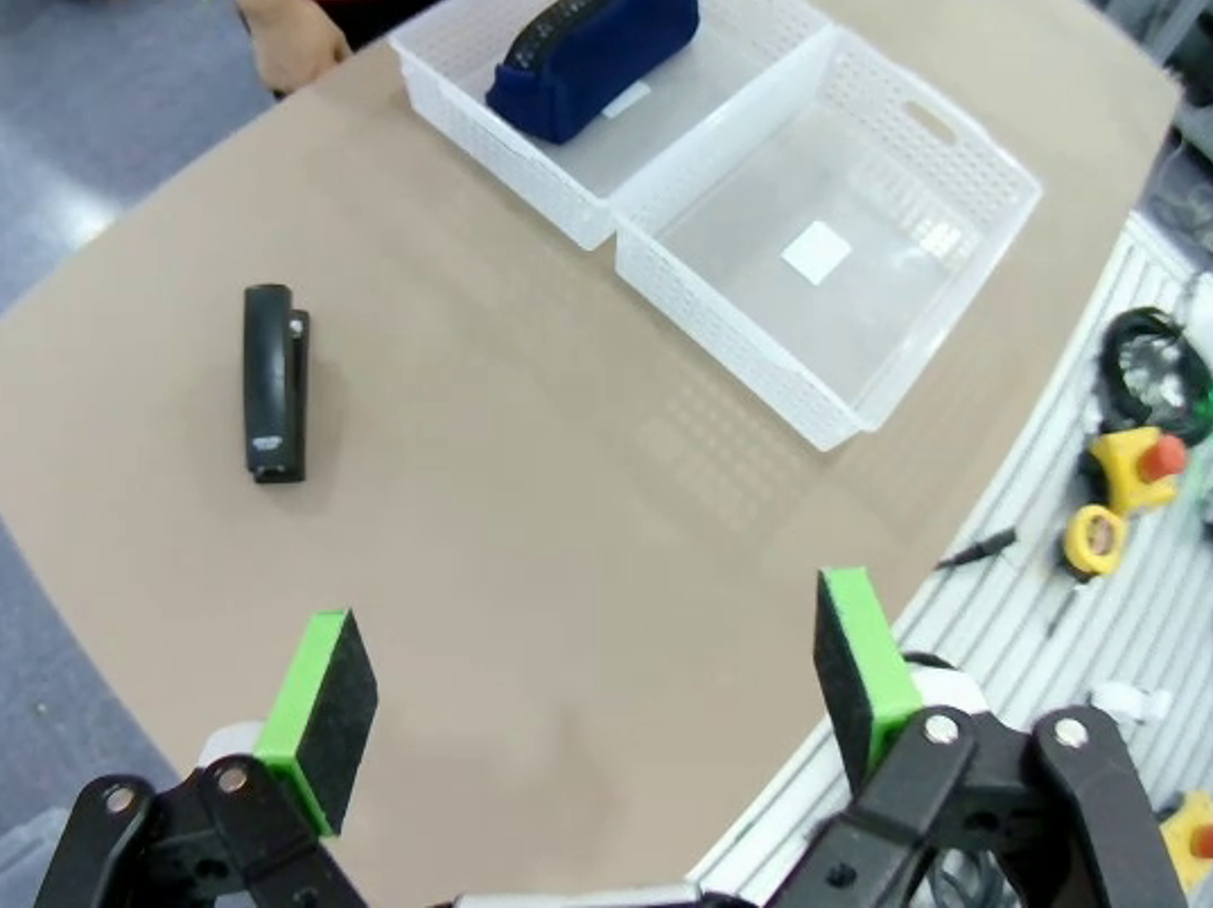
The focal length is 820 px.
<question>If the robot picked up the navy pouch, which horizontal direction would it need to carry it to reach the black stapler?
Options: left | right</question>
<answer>left</answer>
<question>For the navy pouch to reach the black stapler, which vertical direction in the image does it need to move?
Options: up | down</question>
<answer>down</answer>
